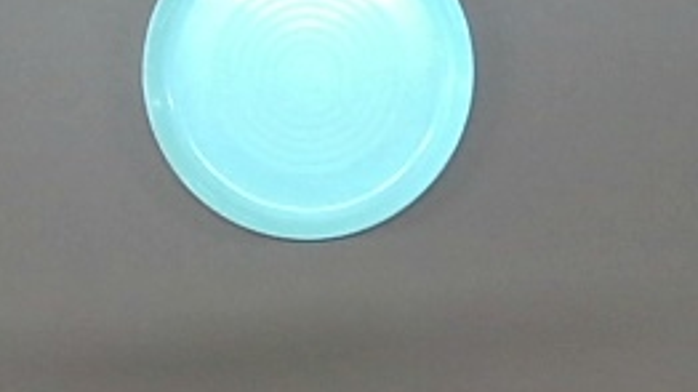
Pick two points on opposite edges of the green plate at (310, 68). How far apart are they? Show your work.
True span ≈ 18.7 cm
Opposite edges: (142, 73), (475, 73)
Span in pixels = 475 - 142 = 333 px
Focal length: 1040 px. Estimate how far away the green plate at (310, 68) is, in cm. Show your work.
Distance = focal length * true span / span in pixels = 1040 * 18.7 / 333 = 58.4 cm
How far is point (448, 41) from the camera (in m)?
0.580
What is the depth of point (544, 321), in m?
0.608
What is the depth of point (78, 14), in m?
0.588
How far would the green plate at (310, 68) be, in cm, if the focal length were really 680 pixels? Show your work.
Distance = focal length * true span / span in pixels = 680 * 18.7 / 333 = 38.2 cm
